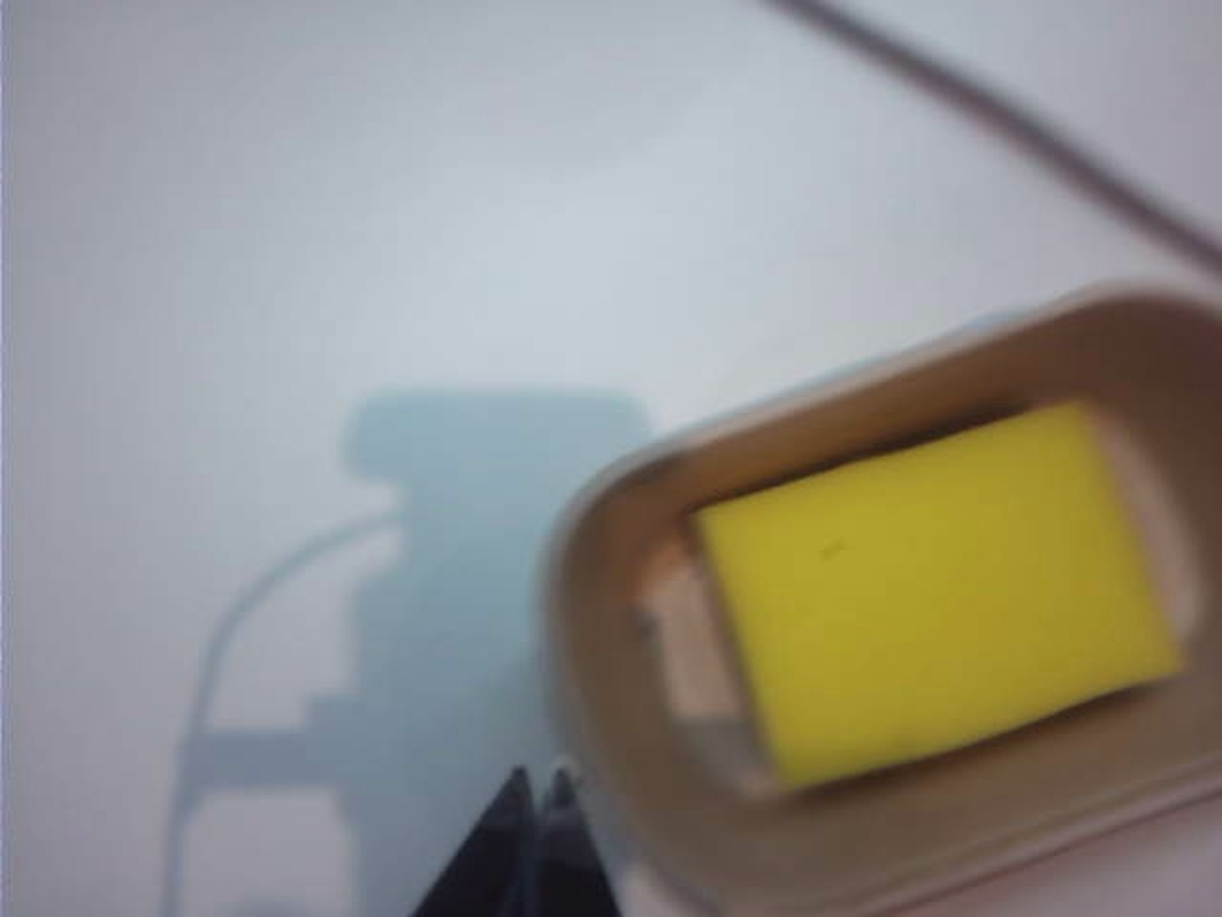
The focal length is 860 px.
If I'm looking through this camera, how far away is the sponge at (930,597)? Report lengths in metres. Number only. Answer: 0.212
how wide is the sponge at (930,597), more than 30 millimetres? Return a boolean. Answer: True
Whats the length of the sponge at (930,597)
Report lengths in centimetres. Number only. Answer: 10.4
